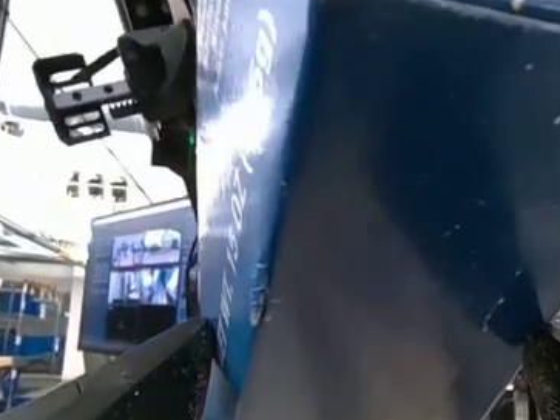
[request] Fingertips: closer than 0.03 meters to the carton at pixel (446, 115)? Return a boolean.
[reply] false
